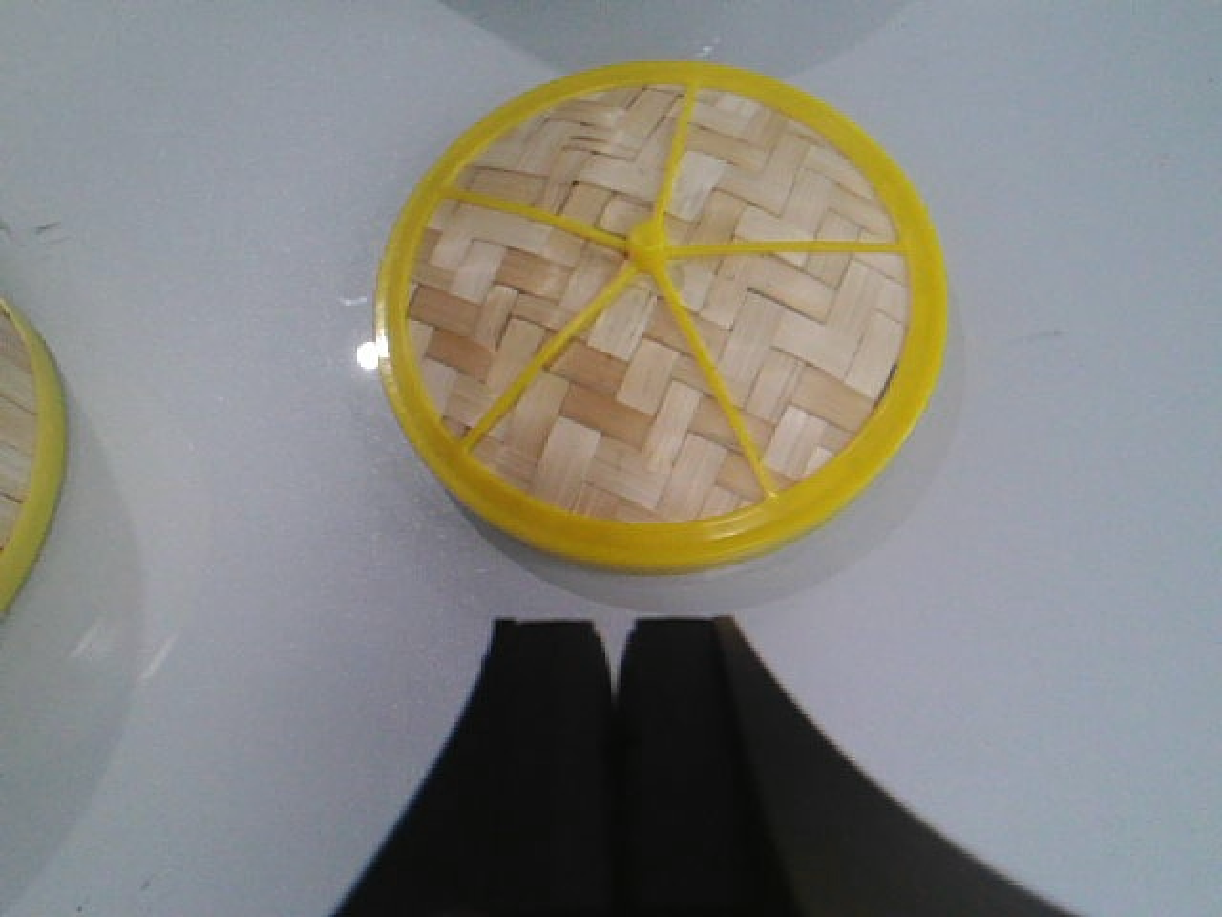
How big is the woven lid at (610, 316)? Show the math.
True size: about 22.0 cm
Endpoints: (379, 316), (944, 316)
Size in pixels = 944 - 379 = 565 px
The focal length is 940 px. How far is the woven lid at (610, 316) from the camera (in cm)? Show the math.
Depth = focal length * true size / size in pixels = 940 * 22.0 / 565 = 36.6 cm
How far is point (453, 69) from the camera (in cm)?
44.7
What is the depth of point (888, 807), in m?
0.080
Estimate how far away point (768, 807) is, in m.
0.080
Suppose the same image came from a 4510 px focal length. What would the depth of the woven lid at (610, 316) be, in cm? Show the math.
Depth = focal length * true size / size in pixels = 4510 * 22.0 / 565 = 175.6 cm
